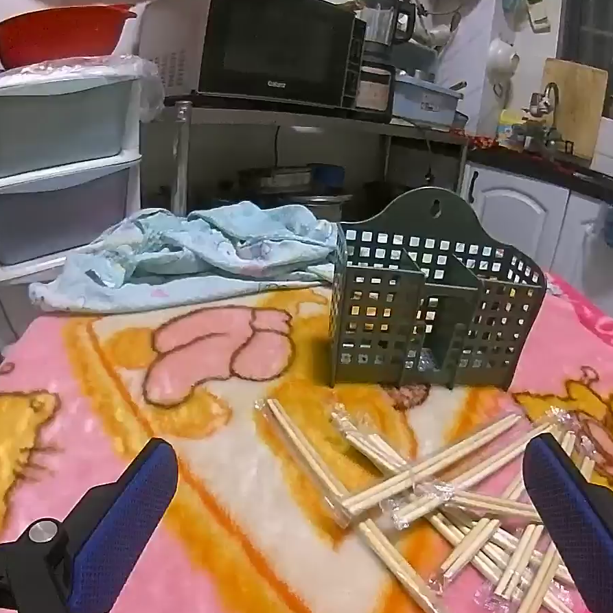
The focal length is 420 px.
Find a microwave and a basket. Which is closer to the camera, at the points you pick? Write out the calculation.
Microwave: at (220, 36), depth ≈ 64.4 cm
Basket: at (434, 303), depth ≈ 35.1 cm
Comparison: 35.1 < 64.4
Closer to the camera: basket
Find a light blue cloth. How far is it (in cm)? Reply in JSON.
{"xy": [159, 259], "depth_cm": 46.8}
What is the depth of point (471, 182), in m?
1.548
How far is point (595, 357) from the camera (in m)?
0.461
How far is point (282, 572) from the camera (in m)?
0.201
